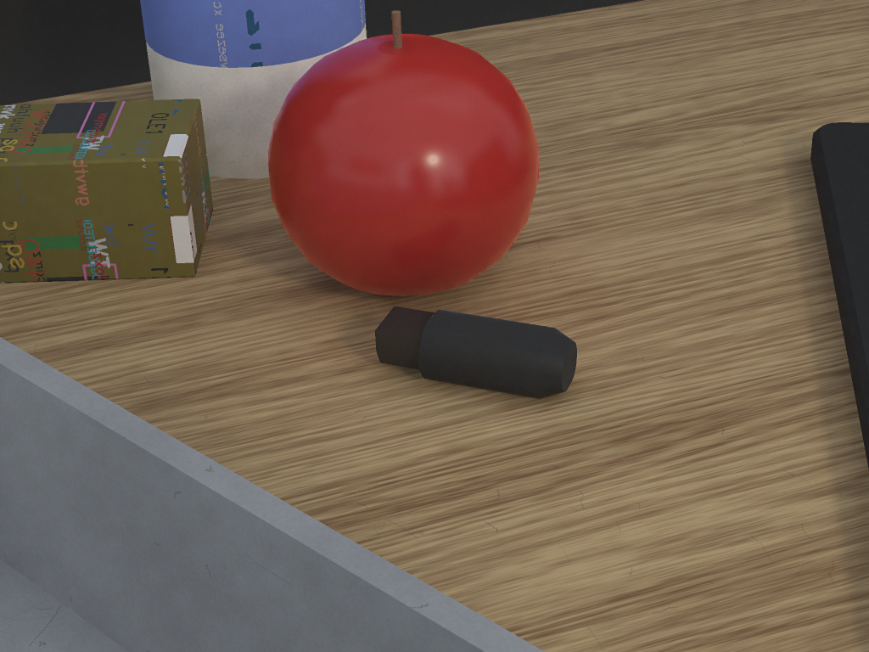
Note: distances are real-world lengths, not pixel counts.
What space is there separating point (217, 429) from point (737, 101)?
0.26 metres

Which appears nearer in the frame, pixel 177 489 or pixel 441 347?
pixel 177 489

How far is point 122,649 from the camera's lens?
33.9 centimetres

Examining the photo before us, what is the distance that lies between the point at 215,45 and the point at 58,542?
0.23 metres

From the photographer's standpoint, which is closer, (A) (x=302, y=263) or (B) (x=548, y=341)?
(B) (x=548, y=341)

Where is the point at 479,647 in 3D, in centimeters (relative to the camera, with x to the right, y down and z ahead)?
(0.7, 5.0, 24.7)

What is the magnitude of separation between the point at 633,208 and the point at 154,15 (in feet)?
0.56

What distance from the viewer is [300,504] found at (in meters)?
0.39

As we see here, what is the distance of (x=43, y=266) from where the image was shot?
1.583ft

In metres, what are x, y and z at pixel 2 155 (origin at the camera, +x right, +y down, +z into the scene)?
(-0.127, -0.050, 0.470)

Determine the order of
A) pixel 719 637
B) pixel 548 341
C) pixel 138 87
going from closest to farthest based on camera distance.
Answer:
pixel 719 637 < pixel 548 341 < pixel 138 87

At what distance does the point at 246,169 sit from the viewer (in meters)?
0.54

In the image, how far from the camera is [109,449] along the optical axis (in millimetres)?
307

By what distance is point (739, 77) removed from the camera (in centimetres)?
60.5

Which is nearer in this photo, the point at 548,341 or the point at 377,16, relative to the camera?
the point at 548,341

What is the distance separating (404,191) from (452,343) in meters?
0.04

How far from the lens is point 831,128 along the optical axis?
0.53 meters

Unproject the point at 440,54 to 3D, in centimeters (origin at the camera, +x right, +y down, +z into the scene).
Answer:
(0.2, -7.5, 44.3)

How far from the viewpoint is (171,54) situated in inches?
20.91

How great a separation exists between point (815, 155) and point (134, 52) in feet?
1.01

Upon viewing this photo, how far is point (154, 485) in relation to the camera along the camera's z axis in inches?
11.80

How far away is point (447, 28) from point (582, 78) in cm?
14.1

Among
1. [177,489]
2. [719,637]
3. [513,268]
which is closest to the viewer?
[177,489]
